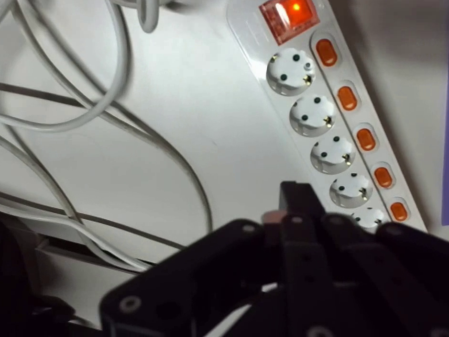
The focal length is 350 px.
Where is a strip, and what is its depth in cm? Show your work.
Location: (248, 26)
Edges: (286, 131), (368, 95)
Size in pixels = sqrt((368 - 286)^2 + (131 - 95)^2) = 90 px
True size: about 7.3 cm
Depth = focal length * true size / size in pixels = 350 * 7.3 / 90 = 28.4 cm
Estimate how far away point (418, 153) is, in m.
0.34
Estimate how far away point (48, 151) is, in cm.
39.5
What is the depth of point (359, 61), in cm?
30.9
